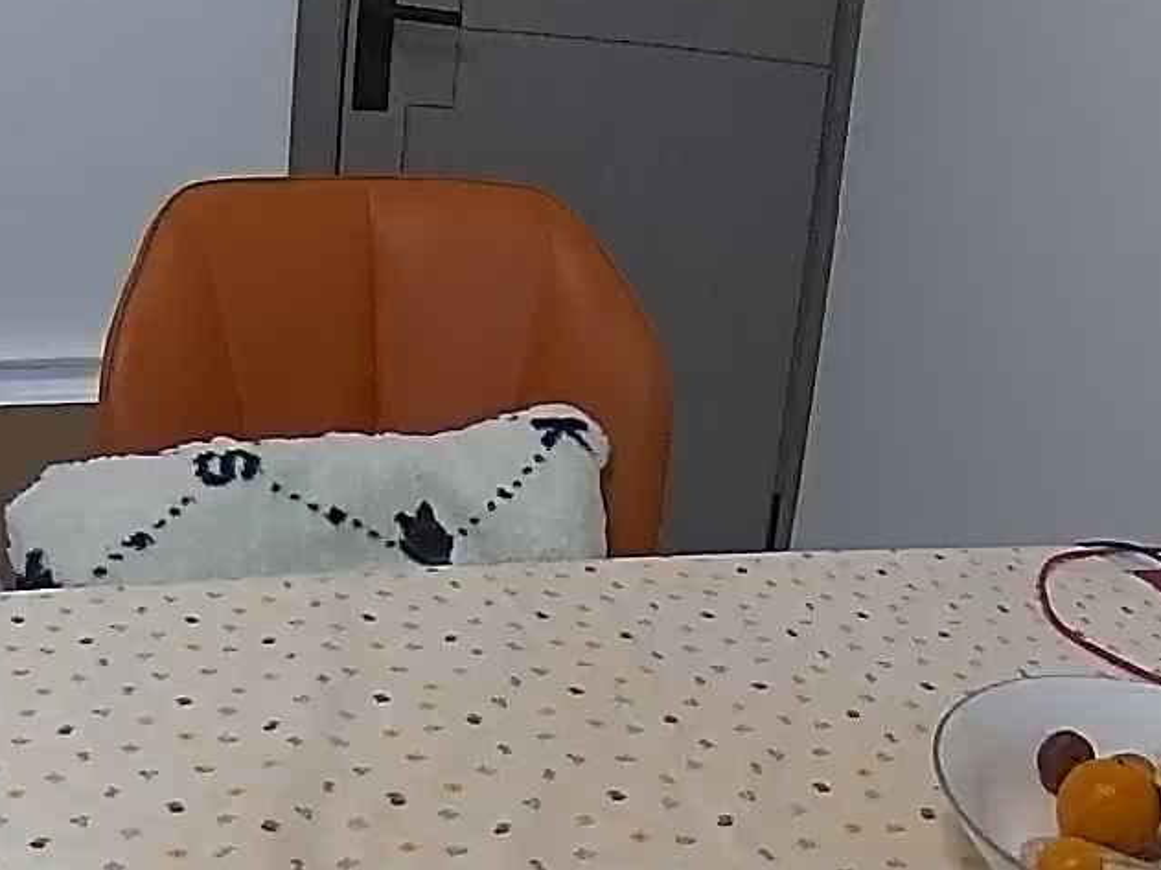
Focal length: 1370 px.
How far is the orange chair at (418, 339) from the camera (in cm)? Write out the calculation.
True size ≈ 46.9 cm
Opposite edges: (123, 283), (673, 389)
Apparent size = √((673 - 123)² + (389 - 283)²) = 560 px
Depth = focal length · true size / apparent size = 1370 · 46.9 / 560 = 114.7 cm
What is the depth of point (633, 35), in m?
2.01
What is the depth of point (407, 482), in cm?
107.4
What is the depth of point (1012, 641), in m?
0.74
